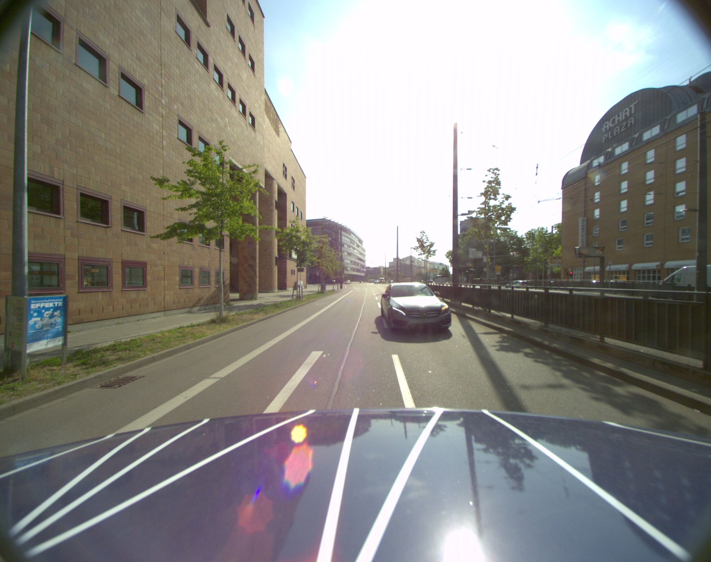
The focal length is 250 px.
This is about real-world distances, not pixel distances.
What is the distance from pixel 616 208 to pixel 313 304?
158 ft

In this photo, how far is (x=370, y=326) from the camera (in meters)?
8.94

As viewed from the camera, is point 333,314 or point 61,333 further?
point 333,314

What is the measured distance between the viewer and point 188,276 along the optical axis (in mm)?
11436

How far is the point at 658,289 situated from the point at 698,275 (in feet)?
7.52

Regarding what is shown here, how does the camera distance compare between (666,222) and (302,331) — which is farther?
(666,222)

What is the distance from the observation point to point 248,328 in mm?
9090

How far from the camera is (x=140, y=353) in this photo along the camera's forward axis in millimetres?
5809

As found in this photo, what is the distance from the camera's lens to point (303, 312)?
13.4 m

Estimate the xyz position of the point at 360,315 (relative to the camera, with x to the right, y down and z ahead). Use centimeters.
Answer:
(14, 152, 1189)

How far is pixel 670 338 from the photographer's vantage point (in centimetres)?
344

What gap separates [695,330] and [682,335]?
170 millimetres

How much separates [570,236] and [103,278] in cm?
6218

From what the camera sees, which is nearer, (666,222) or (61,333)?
(61,333)

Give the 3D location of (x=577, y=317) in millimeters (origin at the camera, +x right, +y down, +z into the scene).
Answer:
(4423, 679, 5004)

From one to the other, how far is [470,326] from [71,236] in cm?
1216

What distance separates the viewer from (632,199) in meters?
35.1

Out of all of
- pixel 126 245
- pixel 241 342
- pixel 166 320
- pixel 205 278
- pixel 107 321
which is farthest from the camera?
pixel 205 278

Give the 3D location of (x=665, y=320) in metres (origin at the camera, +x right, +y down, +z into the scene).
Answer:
(4.34, 0.52, 3.51)

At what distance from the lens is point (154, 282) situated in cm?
955

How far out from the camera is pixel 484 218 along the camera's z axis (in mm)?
10489

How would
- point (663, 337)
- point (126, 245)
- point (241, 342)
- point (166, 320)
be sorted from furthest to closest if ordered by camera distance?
1. point (166, 320)
2. point (126, 245)
3. point (241, 342)
4. point (663, 337)

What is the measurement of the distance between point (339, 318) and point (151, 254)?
7.67 meters
